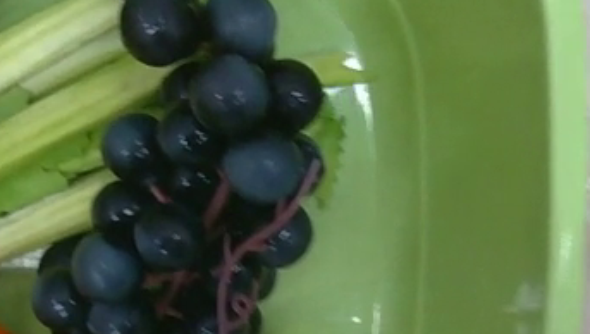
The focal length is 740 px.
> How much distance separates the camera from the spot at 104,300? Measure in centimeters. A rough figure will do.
19 cm from the camera.
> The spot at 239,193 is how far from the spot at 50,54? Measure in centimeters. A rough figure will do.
About 7 cm apart.
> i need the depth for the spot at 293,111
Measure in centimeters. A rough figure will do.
The depth is 18 cm.
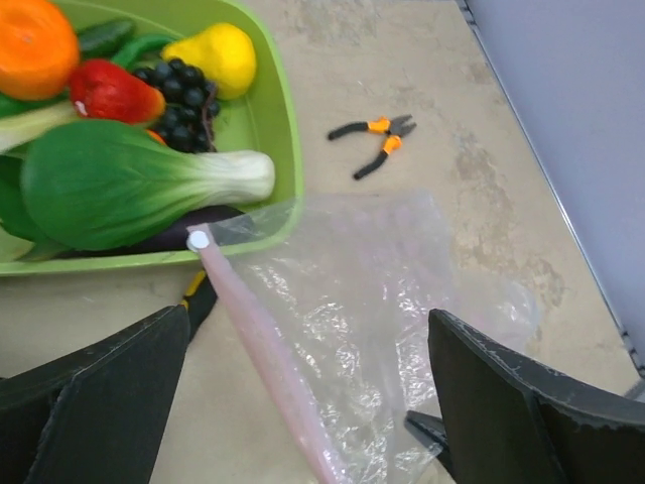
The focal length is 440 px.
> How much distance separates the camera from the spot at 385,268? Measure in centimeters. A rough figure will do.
49 cm from the camera.
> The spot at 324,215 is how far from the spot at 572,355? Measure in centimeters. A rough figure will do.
About 43 cm apart.
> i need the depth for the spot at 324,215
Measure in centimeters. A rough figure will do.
The depth is 48 cm.
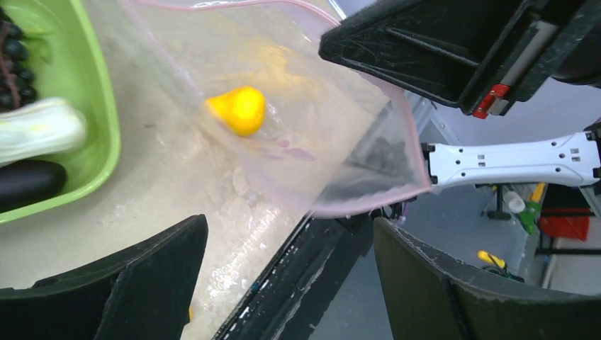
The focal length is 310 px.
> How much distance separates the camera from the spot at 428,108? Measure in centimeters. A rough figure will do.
71 cm from the camera.
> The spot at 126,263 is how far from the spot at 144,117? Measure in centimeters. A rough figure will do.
About 38 cm apart.
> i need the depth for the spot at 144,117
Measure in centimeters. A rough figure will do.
The depth is 41 cm.
